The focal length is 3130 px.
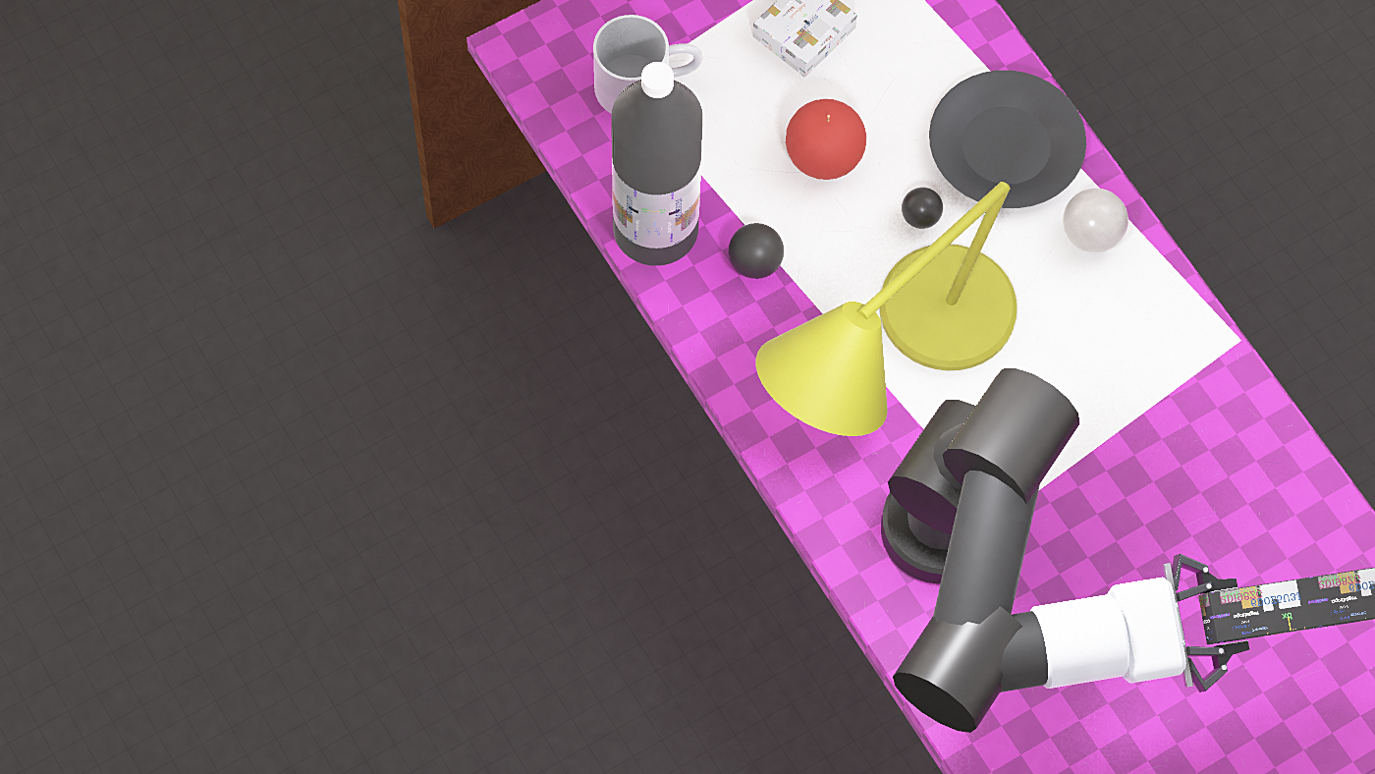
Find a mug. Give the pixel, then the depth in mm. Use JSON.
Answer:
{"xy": [632, 54], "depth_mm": 3295}

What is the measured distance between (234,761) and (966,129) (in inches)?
45.41

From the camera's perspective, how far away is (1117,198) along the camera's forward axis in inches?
124.97

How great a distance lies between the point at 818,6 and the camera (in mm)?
3294

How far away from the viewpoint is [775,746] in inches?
144.75

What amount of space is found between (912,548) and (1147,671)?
1.076 feet

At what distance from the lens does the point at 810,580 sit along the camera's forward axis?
3.763 metres

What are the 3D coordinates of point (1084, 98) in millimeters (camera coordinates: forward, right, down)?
(4041, 513, -372)

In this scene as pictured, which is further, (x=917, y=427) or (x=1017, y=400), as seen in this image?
(x=917, y=427)

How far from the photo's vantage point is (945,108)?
326.1 cm

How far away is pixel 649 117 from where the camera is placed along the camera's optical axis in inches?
116.58

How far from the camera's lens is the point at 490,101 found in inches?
147.70

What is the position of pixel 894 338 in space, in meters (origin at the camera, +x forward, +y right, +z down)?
(3.153, 0.208, -0.049)

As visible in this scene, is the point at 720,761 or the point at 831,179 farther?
the point at 720,761

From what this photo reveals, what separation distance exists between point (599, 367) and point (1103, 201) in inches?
35.52

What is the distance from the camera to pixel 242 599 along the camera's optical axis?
12.278 feet

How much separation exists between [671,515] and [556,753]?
33.1 centimetres

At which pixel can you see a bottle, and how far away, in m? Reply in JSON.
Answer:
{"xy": [656, 167], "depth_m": 3.006}

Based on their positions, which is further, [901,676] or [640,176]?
[640,176]
